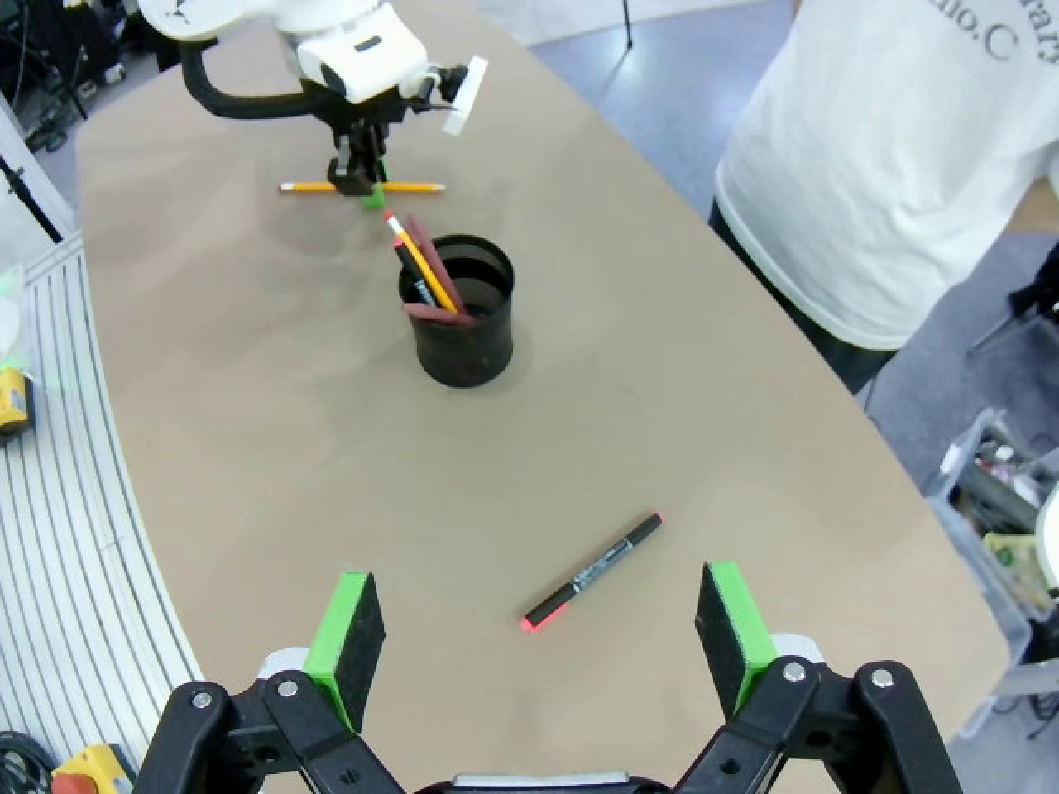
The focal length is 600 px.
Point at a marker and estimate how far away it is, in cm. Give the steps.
Position in the image: (556, 602)
Endpoints: (523, 629), (663, 518)
Size in the image = √((663 - 523)² + (629 - 518)²) = 179 px
Actual size ≈ 13.4 cm
Distance from the camera = focal length × actual size / size in the image = 600 × 13.4 / 179 = 44.9 cm
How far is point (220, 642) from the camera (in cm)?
40.2
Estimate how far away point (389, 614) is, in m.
0.420
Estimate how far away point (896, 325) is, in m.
0.636
